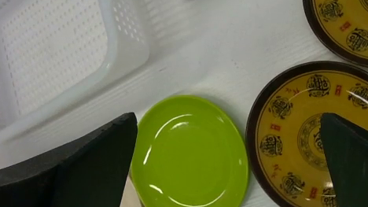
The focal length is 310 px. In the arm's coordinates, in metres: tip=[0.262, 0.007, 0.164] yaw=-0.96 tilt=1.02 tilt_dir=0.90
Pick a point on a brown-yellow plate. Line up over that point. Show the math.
Brown-yellow plate: at (293, 140)
Where the gripper would land: (302, 115)
Offset right in the image: about -0.011 m
Offset up in the image: about -0.024 m
Image right, in the arm's axes = (cos(yaw), sin(yaw)) = (cos(-0.96), sin(-0.96)) = (0.574, -0.819)
Image up, in the arm's axes = (-sin(yaw), cos(yaw)) = (0.819, 0.574)
Move = offset right * image right + offset up * image up = -0.011 * (0.574, -0.819) + (-0.024) * (0.819, 0.574) = (-0.026, -0.005) m
New position = tip + move = (0.262, 0.007) + (-0.026, -0.005) = (0.236, 0.002) m
Length of the move = sqrt((-0.026)^2 + (-0.005)^2) = 0.026 m
Lined up already (within 0.02 m)? 0.026 >= 0.02, so no
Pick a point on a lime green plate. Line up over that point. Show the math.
Lime green plate: at (189, 164)
Where the gripper would land: (302, 115)
Offset right in the image: about -0.130 m
Offset up in the image: about -0.053 m
Image right, in the arm's axes = (cos(yaw), sin(yaw)) = (cos(-0.96), sin(-0.96)) = (0.574, -0.819)
Image up, in the arm's axes = (-sin(yaw), cos(yaw)) = (0.819, 0.574)
Move = offset right * image right + offset up * image up = -0.130 * (0.574, -0.819) + (-0.053) * (0.819, 0.574) = (-0.118, 0.076) m
New position = tip + move = (0.262, 0.007) + (-0.118, 0.076) = (0.144, 0.083) m
Length of the move = sqrt((-0.118)^2 + 0.076^2) = 0.140 m
Lined up already (within 0.02 m)? 0.140 >= 0.02, so no
